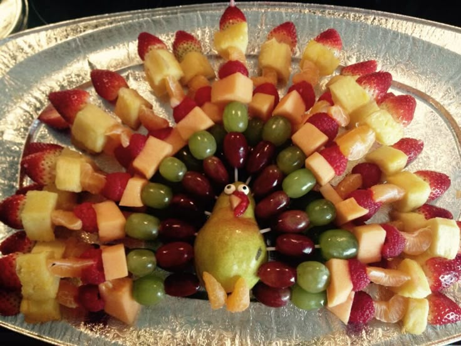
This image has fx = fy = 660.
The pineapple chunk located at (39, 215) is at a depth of 21.1in.
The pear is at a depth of 20.4in.
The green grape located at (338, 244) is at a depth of 20.8in.
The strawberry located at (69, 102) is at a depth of 23.3in.
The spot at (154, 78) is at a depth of 24.5in.
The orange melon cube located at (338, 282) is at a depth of 20.4in.
